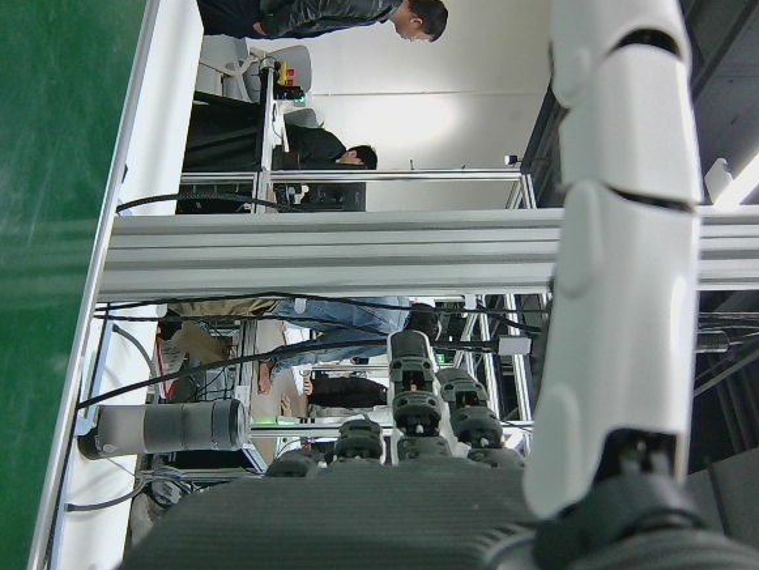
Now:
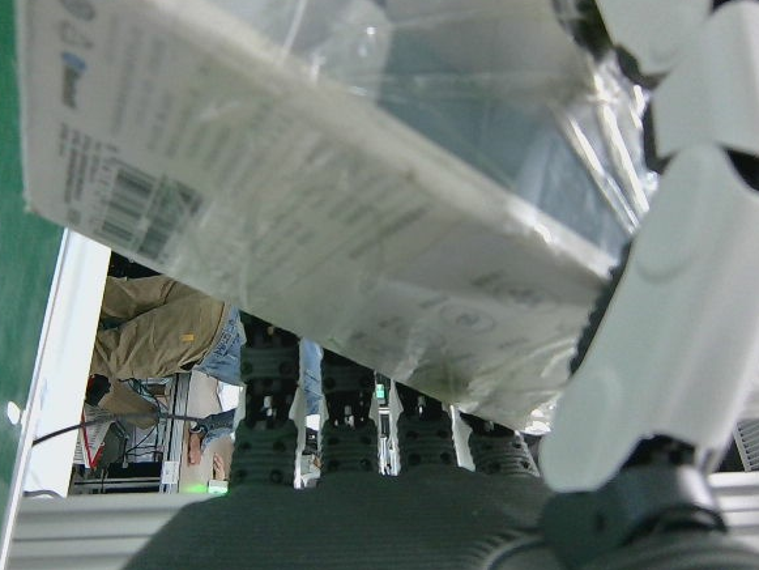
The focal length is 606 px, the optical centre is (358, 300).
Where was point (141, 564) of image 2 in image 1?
on the gripper
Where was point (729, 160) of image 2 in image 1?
moved
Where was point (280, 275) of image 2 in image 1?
out of view
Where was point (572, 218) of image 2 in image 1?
out of view
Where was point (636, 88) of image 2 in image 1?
out of view
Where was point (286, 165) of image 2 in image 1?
out of view
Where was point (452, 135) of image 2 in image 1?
out of view
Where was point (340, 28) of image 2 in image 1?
out of view
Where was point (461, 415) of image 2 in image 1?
out of view
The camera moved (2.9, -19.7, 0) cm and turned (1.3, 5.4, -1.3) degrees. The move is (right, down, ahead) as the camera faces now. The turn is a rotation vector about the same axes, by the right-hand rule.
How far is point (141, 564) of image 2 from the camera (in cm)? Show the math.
Match in image 1: it moves with the camera, so can't triangulate
Depth by eye ≈ 7.8 cm
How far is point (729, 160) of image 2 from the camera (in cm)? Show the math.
Match in image 1: it moved, so can't triangulate
Depth by eye ≈ 6.4 cm
